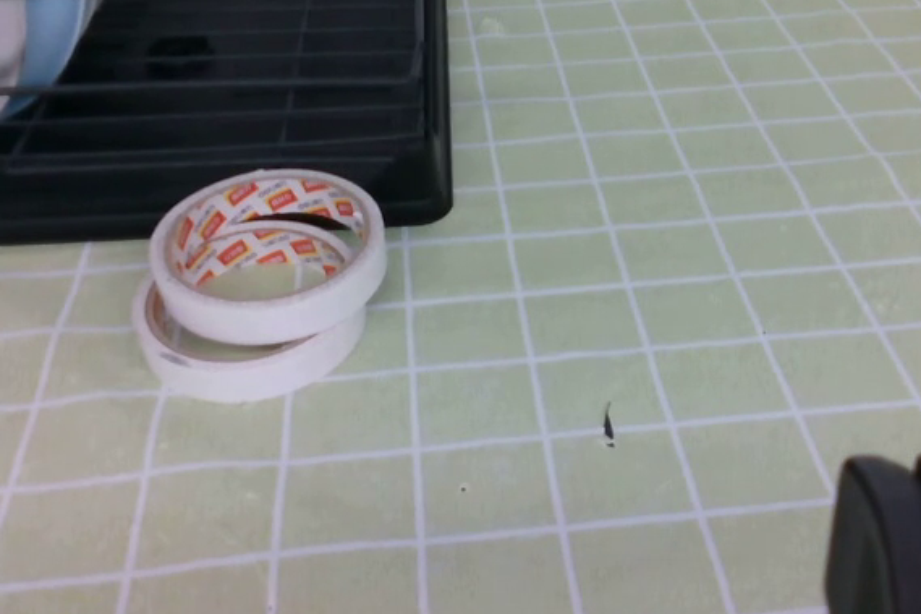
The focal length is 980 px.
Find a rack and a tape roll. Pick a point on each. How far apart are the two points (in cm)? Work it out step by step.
Rack: pixel (232, 60), depth: about 55.1 cm
Tape roll: pixel (224, 227), depth: about 43.3 cm
Gap across the image: about 10.2 cm
Depth gap = 55.1 - 43.3 = 11.8 cm
Total distance = sqrt(gap across the image^2 + depth gap^2) = sqrt(10.2^2 + 11.8^2) = 15.6 cm
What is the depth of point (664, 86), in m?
0.576
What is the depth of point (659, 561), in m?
0.344
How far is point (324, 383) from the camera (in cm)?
39.7
